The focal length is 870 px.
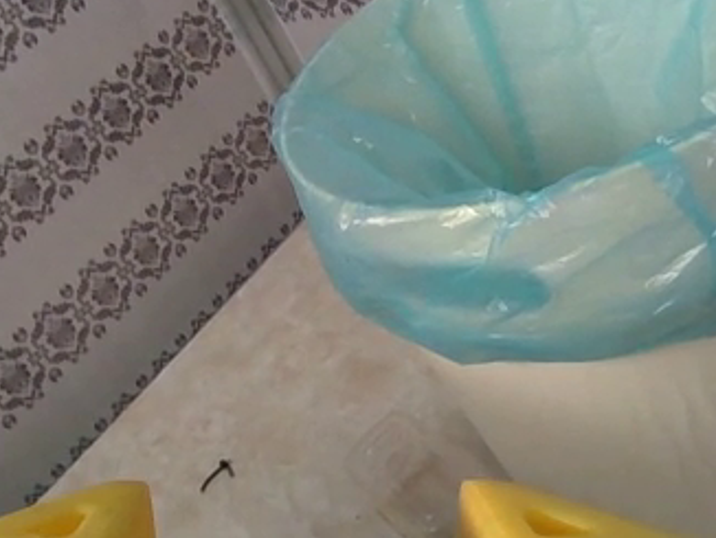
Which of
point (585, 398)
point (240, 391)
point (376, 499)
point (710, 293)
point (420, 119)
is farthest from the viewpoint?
point (240, 391)

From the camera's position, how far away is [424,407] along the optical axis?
0.652 meters

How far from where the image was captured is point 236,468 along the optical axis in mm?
692

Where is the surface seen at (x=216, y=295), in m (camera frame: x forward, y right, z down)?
(0.953, -0.157, 0.028)

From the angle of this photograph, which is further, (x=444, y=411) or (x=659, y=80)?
(x=444, y=411)

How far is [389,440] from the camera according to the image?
643 millimetres

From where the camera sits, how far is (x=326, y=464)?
65.5 centimetres

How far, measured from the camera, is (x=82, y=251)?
83.3 cm

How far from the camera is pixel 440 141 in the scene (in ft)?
1.575

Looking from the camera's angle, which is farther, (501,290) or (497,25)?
(497,25)

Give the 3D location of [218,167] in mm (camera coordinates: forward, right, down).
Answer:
(928, -152, -110)

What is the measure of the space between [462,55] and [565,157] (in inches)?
3.52

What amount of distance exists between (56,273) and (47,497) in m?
0.205

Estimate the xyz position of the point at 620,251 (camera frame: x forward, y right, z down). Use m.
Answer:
(0.282, 0.083, -0.006)

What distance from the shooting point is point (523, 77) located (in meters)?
0.502

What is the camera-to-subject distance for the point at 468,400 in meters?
0.380

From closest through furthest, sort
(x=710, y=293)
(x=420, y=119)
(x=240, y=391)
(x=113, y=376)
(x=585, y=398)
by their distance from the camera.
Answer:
(x=710, y=293) → (x=585, y=398) → (x=420, y=119) → (x=240, y=391) → (x=113, y=376)

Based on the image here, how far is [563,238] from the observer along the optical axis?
0.919 feet

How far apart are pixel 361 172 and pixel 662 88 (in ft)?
0.755

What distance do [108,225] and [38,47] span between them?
18.6cm

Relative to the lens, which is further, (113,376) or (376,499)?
(113,376)

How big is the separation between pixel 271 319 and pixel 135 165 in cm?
21.2

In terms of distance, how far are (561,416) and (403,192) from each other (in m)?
0.109
